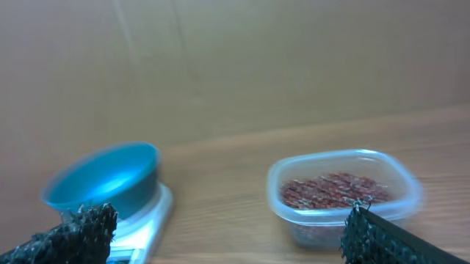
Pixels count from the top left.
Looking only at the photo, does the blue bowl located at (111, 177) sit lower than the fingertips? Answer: no
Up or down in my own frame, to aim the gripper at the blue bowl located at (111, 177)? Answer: down
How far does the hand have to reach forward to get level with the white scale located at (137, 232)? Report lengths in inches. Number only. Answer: 7.0
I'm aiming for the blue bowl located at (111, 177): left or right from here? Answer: left
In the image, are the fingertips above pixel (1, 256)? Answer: yes
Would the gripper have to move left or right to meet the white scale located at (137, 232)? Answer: left
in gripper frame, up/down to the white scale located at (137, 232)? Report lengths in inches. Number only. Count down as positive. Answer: 8.1
